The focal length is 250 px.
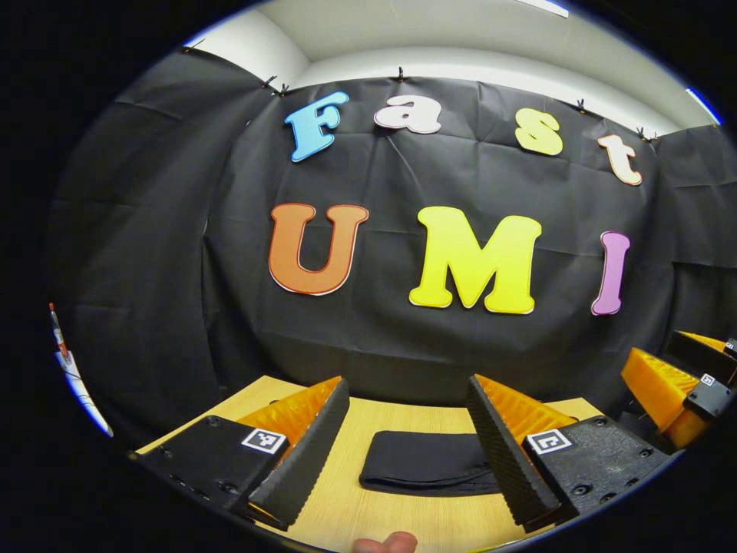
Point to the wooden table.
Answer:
[354, 514]

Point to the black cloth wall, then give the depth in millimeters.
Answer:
(415, 338), 615 millimeters

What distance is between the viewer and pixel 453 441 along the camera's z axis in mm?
425

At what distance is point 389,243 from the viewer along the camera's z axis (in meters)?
0.65

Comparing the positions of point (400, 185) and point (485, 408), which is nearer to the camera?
point (485, 408)

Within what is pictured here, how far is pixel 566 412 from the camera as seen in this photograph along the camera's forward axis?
438 mm

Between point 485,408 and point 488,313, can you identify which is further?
point 488,313

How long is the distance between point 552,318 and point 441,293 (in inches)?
12.98

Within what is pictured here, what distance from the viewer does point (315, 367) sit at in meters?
0.68

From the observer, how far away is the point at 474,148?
0.60m

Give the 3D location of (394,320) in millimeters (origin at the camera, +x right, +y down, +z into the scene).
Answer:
(67, 130, 625)

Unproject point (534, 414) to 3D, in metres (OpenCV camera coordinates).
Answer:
(0.070, 0.070, 0.073)

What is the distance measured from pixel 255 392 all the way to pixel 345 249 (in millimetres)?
563

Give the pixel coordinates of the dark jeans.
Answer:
(423, 470)

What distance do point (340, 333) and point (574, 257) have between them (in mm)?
707

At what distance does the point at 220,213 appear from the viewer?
2.331 feet

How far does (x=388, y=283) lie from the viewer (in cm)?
63.7

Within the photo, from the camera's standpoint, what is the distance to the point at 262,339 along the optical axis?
71.2 cm

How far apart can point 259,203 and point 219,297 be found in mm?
381

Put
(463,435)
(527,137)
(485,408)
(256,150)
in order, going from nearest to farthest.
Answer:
(485,408), (463,435), (527,137), (256,150)
